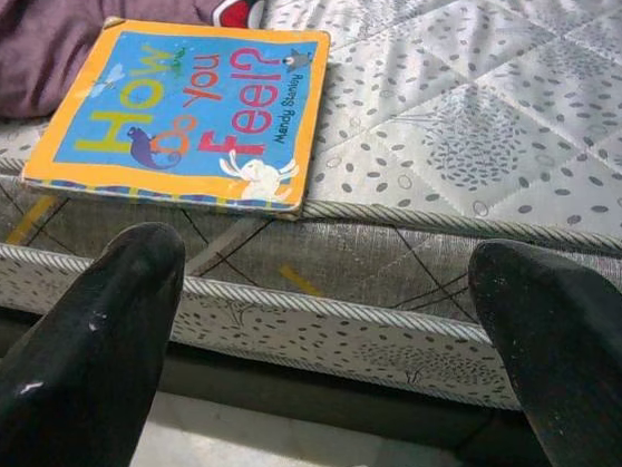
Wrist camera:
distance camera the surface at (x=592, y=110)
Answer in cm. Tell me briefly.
Depth: 32.3 cm.
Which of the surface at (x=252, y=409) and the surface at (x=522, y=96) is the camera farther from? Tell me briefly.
The surface at (x=252, y=409) is deeper.
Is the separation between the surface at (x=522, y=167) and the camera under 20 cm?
Nope
